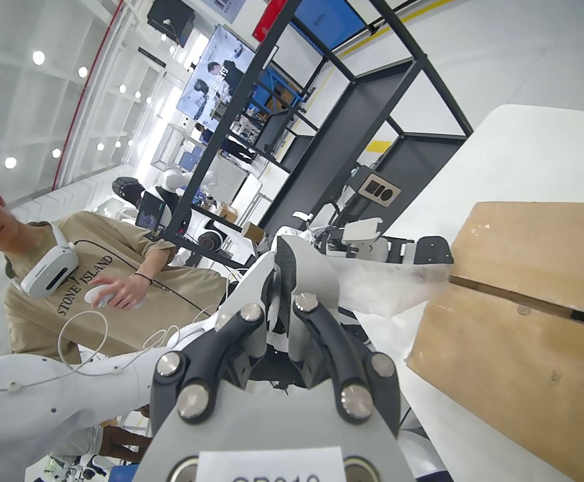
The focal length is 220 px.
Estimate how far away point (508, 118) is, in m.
0.440
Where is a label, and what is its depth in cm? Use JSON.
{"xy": [307, 464], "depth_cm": 4.9}
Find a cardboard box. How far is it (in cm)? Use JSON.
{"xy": [499, 342], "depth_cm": 20.9}
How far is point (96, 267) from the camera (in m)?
0.691
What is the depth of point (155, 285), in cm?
71.7
